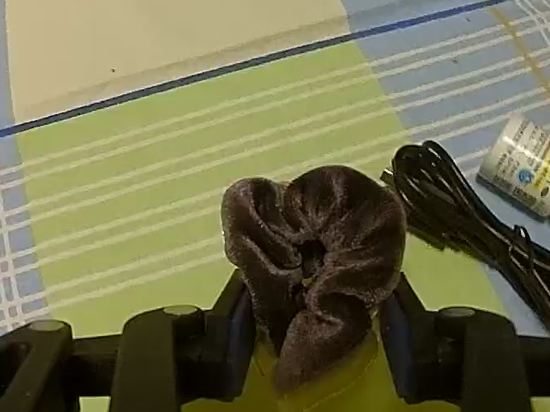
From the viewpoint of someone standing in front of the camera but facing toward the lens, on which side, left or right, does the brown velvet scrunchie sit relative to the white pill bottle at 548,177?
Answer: right
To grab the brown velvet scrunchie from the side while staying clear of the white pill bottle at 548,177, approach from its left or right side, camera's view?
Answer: left
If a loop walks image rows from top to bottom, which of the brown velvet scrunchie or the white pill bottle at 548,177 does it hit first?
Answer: the white pill bottle
